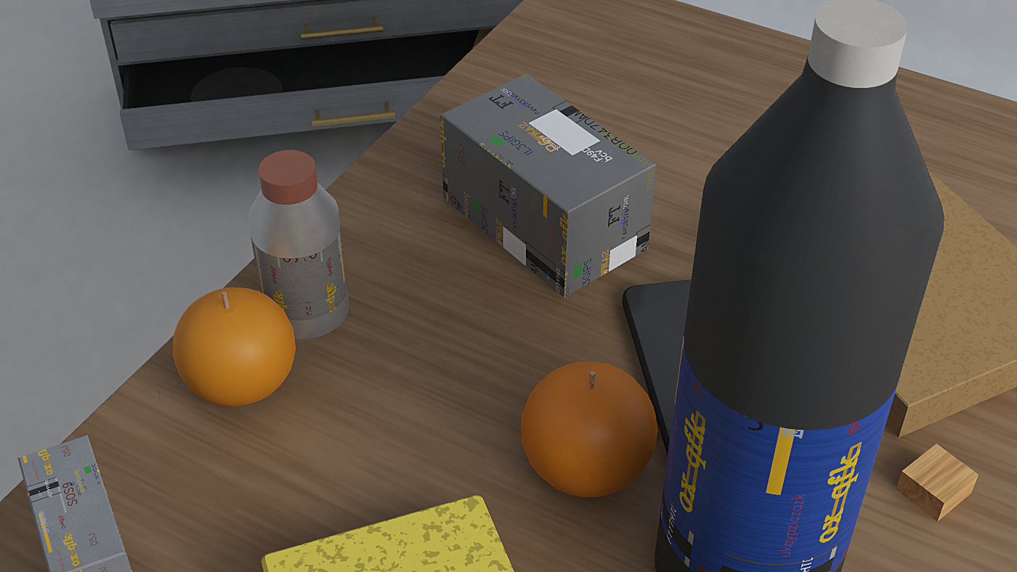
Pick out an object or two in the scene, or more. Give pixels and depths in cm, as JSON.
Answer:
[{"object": "block", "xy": [936, 482], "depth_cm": 68.3}]

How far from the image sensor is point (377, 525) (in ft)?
2.104

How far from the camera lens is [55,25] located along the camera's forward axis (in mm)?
2655

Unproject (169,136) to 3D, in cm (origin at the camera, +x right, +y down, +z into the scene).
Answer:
(-54.9, -24.2, 220.9)

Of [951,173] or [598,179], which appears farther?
[951,173]

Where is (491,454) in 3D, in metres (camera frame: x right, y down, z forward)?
(-0.009, 0.089, 0.714)

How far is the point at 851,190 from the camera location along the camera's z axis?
46.3 centimetres

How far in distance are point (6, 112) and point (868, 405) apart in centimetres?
221.9

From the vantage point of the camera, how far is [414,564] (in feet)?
2.053

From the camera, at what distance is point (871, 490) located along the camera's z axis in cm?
69.8

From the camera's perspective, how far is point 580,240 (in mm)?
776

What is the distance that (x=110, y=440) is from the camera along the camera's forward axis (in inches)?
28.36

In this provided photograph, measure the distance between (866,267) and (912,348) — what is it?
0.930ft

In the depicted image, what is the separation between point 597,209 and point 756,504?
0.253m

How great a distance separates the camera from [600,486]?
2.179 ft

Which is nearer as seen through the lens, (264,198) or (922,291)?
(922,291)

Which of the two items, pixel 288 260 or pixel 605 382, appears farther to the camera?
pixel 288 260

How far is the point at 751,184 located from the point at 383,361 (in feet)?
1.088
